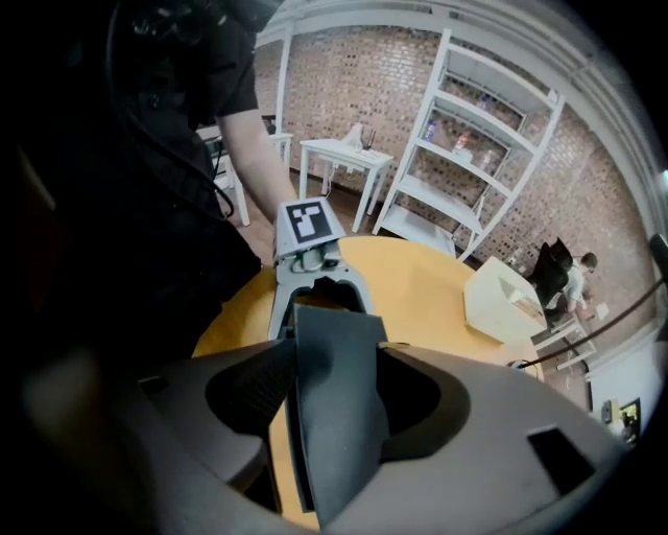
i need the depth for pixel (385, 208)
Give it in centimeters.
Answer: About 138.6 cm.
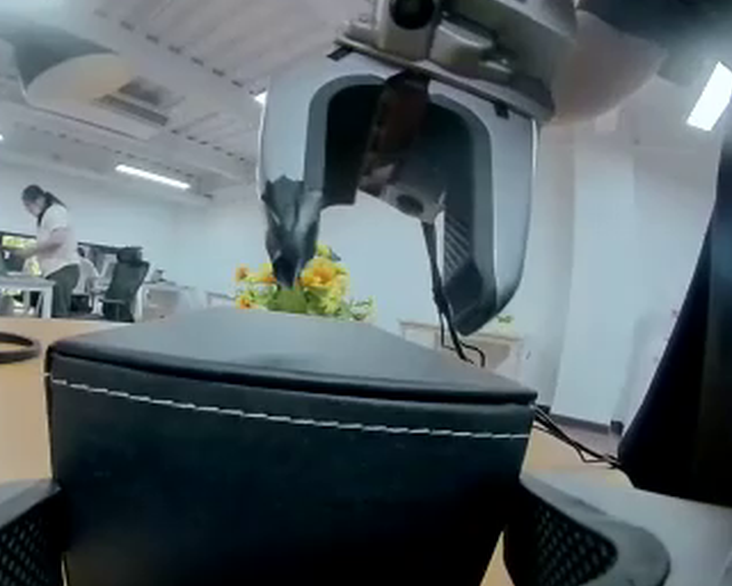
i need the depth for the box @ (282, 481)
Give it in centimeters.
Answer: About 7.6 cm.
